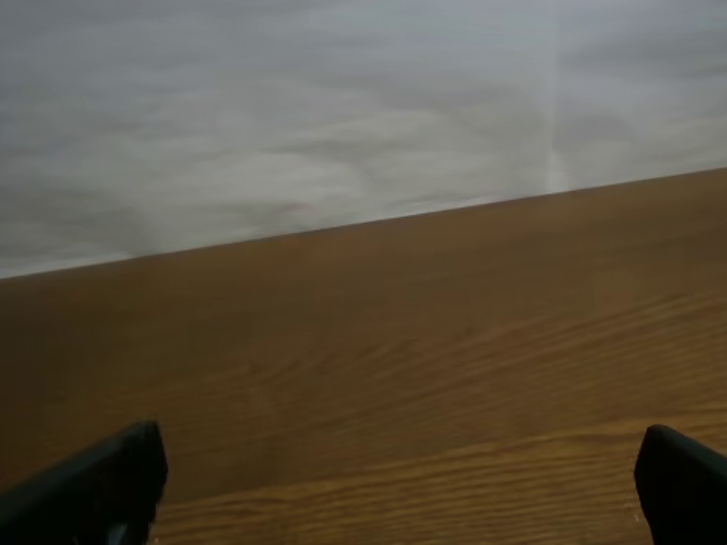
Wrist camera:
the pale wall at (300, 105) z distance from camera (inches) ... 23
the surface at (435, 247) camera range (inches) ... 22
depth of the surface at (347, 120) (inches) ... 23
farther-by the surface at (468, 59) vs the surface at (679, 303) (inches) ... 6
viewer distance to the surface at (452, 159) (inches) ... 24
